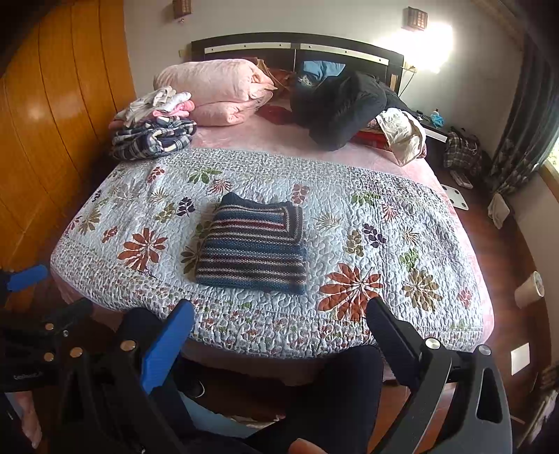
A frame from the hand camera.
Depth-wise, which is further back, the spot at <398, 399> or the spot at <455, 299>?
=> The spot at <398, 399>
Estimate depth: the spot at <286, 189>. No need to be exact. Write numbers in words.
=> Seventy-three centimetres
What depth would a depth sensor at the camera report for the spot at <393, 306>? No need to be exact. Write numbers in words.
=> Forty-six centimetres
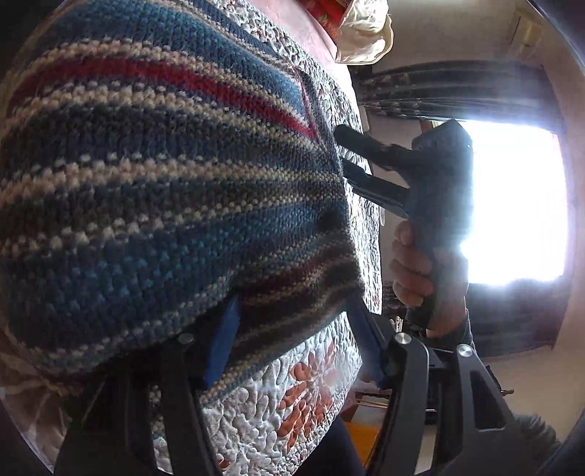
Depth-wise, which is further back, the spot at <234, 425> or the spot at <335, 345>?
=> The spot at <335, 345>
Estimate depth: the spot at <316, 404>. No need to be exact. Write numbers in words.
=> Twenty-six centimetres
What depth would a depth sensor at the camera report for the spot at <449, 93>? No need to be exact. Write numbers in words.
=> One hundred fifty centimetres
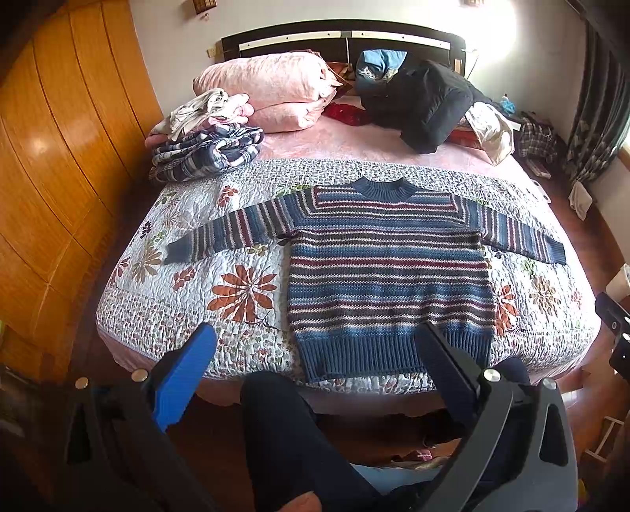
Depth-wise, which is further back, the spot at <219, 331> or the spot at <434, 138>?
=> The spot at <434, 138>
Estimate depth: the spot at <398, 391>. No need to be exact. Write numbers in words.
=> Forty-one centimetres
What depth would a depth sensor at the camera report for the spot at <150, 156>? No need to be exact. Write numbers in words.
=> Ninety-two centimetres
